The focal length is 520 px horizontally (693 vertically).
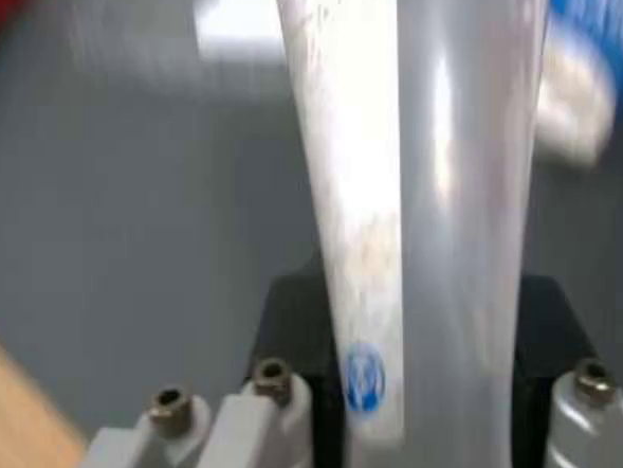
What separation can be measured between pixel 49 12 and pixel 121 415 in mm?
182

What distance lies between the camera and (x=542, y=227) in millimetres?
207

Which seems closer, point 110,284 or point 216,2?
point 110,284

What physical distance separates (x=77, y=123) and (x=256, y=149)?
0.080 m

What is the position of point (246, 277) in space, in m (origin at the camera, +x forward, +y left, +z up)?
(0.199, 0.024, -0.013)

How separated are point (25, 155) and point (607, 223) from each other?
0.246 m

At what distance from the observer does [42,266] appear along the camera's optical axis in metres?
0.201

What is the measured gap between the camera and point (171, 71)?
10.13 inches

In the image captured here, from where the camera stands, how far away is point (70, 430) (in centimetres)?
17.0

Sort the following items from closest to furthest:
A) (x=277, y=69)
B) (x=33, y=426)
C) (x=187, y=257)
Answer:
1. (x=33, y=426)
2. (x=187, y=257)
3. (x=277, y=69)

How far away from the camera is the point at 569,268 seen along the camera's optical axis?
194 mm

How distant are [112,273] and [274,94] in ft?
0.320

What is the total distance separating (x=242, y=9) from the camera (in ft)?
0.920

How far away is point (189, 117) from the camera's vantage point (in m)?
0.242

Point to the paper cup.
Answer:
(610,5)

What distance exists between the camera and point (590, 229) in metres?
0.203

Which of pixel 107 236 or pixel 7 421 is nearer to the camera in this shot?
pixel 7 421

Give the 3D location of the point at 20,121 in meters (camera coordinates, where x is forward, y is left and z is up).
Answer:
(0.238, 0.126, 0.037)
